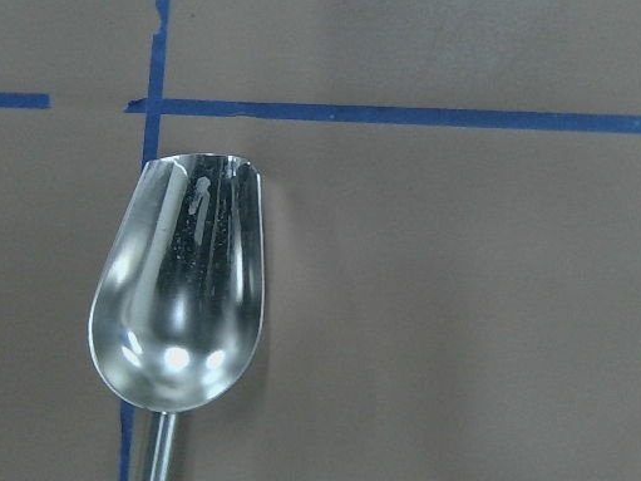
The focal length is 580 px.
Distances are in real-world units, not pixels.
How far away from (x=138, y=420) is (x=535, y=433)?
0.237 meters

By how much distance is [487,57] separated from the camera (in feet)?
1.087

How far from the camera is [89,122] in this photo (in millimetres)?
375

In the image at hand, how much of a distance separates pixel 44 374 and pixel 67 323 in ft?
0.120

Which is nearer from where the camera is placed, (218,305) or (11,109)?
(218,305)

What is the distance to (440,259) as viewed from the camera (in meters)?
0.334

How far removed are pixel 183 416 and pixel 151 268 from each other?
96 mm

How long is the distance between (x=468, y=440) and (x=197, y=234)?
194 millimetres

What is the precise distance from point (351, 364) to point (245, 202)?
11.4cm

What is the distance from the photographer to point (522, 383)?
324 millimetres

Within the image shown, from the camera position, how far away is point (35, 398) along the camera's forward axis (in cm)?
37.7

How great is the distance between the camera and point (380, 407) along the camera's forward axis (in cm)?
33.8

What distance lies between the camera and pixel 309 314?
34.6 centimetres

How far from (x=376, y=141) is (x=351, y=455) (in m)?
0.185

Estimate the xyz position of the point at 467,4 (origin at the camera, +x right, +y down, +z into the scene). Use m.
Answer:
(0.085, -0.137, 0.334)

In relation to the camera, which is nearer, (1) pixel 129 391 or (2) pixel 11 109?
(1) pixel 129 391

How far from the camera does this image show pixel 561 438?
0.320 m

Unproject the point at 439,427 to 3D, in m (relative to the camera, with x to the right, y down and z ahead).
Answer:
(0.068, 0.107, 0.332)

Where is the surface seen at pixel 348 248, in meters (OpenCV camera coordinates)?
(0.016, 0.004, 0.343)

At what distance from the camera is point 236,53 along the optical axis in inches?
14.11

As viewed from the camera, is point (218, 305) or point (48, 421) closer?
point (218, 305)
